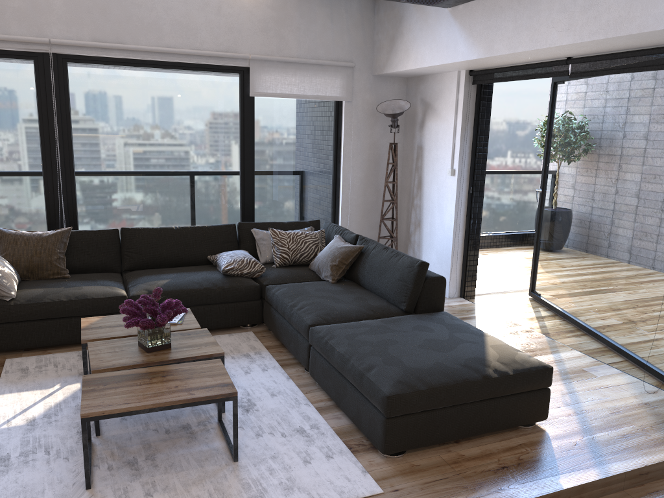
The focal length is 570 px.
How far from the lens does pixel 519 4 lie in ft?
12.3

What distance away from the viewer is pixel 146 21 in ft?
15.7

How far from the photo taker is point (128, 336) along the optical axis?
3235mm

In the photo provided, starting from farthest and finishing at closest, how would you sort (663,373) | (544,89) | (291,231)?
1. (544,89)
2. (291,231)
3. (663,373)

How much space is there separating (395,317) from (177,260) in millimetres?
2028

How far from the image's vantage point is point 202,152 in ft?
17.4

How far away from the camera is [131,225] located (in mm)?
5178

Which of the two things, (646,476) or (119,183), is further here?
(119,183)

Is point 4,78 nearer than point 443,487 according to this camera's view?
No

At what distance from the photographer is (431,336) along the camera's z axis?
3.28 metres

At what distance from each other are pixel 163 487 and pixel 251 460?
41 cm

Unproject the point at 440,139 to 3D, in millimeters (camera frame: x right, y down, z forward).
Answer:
(1013, -1102, 5365)

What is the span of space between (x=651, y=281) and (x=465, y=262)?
5.80 feet

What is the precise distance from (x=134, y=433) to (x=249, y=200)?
3018 millimetres

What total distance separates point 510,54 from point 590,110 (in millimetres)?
1106

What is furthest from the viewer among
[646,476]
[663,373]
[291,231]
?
[291,231]

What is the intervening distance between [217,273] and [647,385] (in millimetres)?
3116

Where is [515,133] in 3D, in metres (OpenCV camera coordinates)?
(13.09, -8.90, 41.09)

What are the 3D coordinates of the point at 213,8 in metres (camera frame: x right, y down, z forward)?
(-1.03, -2.16, 4.98)

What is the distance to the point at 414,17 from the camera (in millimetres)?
4930

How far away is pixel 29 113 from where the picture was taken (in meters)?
4.68

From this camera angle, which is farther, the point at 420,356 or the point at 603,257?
the point at 603,257

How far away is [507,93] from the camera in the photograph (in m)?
40.7
